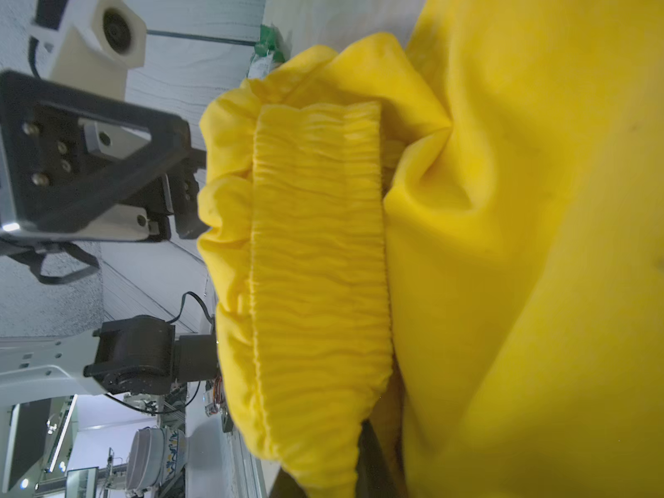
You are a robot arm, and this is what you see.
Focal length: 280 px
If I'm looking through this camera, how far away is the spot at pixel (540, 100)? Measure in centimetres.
Approximately 7 cm
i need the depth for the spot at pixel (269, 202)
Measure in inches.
Approximately 3 in
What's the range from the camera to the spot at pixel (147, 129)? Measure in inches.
Approximately 6 in
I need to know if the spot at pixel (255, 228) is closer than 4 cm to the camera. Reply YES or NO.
NO
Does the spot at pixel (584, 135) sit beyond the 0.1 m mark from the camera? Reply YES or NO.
NO
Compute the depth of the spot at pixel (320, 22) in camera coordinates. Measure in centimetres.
Approximately 23 cm
